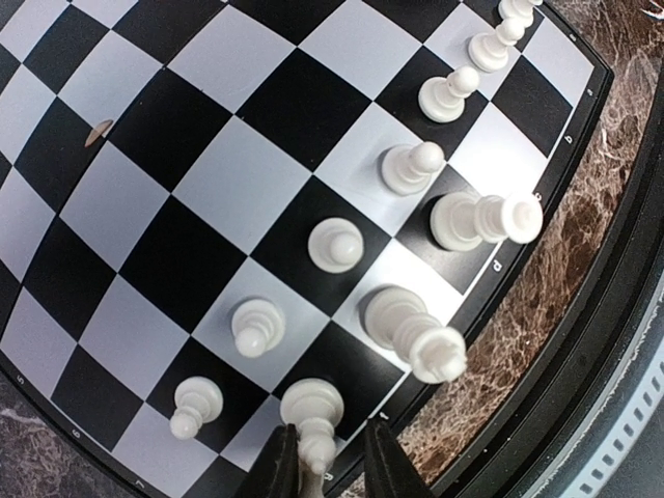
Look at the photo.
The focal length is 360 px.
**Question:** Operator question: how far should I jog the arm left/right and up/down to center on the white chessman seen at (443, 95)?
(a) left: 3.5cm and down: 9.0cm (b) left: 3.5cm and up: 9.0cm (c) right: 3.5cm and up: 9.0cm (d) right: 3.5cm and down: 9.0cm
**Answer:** c

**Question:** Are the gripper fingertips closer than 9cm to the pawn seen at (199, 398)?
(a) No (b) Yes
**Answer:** b

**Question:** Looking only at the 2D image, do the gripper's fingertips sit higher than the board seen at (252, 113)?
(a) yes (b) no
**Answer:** b

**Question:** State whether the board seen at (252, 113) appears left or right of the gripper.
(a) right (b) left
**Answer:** b

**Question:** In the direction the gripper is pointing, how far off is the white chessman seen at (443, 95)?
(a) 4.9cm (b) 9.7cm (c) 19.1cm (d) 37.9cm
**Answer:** a

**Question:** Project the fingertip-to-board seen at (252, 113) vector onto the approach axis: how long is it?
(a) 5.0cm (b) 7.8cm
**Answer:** a

